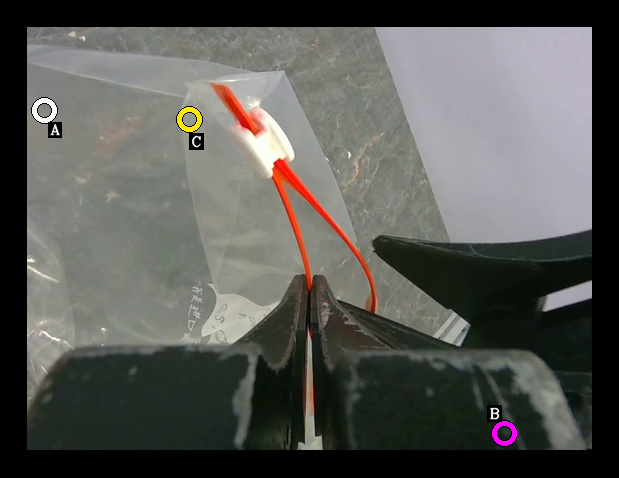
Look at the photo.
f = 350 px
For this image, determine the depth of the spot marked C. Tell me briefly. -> 13.7in, roughly.
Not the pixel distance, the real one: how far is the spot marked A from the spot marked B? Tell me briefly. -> Roughly 14.0in.
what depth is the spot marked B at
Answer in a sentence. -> It's 1.1in away.
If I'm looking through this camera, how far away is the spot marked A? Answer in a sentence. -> The camera is 10.7in from the spot marked A.
